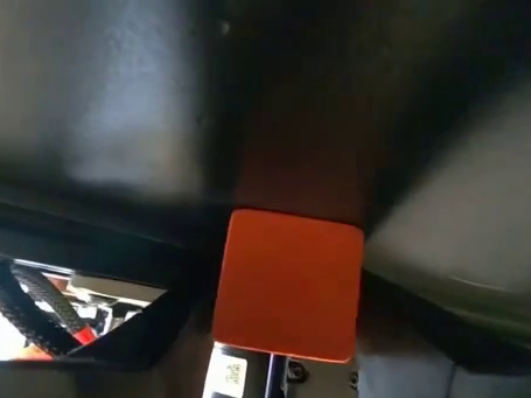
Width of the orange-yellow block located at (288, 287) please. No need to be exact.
around 1 inch
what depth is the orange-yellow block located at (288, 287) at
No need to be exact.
around 3 inches
